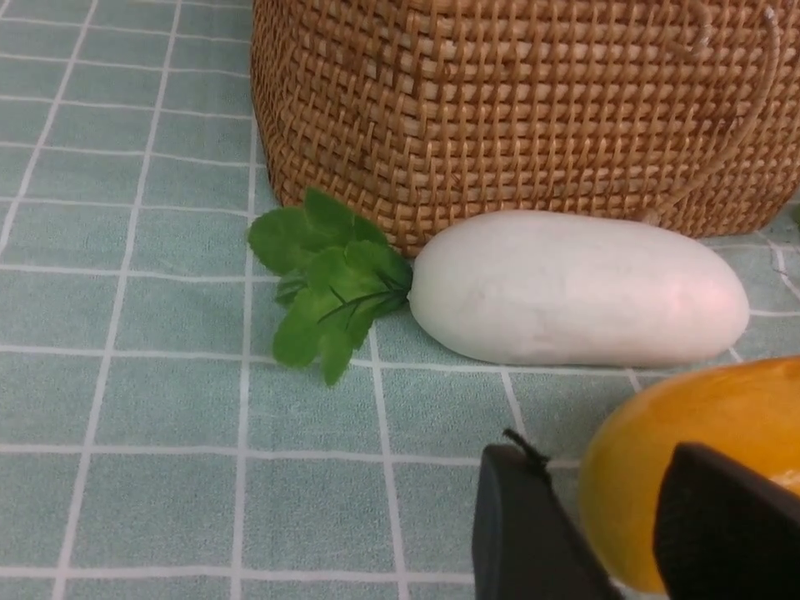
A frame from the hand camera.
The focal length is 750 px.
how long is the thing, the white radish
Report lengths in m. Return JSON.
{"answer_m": 0.119}
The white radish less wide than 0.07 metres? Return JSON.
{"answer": true}
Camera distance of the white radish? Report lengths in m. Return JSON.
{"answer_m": 0.246}
